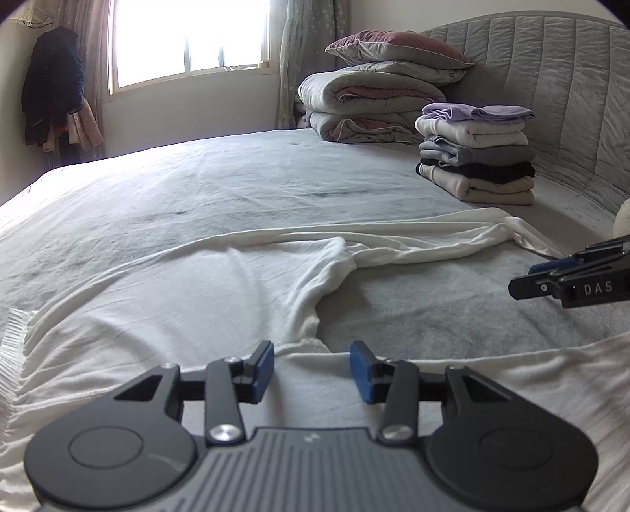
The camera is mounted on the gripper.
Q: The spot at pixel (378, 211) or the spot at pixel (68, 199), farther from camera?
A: the spot at pixel (68, 199)
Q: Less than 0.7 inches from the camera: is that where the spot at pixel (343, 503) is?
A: nope
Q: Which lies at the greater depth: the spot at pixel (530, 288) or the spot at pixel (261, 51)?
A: the spot at pixel (261, 51)
